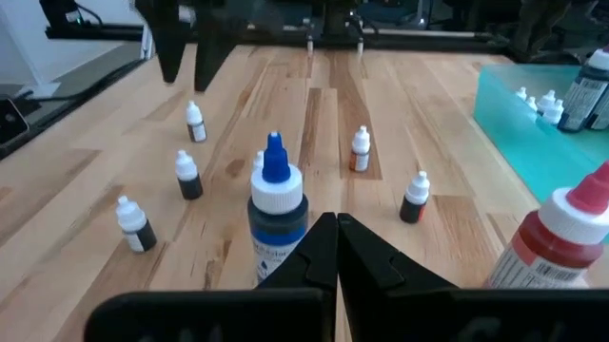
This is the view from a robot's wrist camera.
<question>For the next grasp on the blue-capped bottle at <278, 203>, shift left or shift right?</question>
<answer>Left.</answer>
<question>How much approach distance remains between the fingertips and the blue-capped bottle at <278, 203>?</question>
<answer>4.8 centimetres.</answer>
